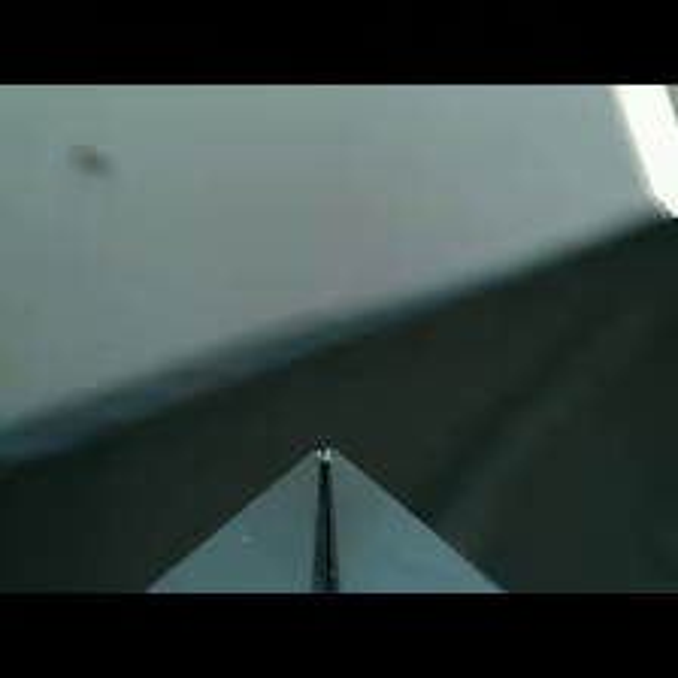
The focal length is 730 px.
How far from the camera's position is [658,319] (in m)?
0.419

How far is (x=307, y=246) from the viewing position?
15.87 inches

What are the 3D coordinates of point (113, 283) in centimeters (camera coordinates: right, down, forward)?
(-10.6, -3.6, 38.1)

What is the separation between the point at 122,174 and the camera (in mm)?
403

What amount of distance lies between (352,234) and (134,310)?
12.7 cm

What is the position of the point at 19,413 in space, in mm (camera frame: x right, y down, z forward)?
(-146, 31, 359)

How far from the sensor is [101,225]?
1.282 ft

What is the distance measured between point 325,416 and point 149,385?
0.299 ft

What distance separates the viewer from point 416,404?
1.260 ft

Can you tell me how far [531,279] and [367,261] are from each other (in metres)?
0.095

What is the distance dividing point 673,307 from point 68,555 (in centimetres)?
35.6

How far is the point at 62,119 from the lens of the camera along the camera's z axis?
1.345ft

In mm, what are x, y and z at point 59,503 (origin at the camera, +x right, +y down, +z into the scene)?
(-123, 73, 349)

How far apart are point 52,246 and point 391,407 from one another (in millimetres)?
198

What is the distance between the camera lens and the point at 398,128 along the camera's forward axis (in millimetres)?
436

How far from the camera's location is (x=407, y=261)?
0.408m

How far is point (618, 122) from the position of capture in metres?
0.455

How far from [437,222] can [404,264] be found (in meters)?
0.034
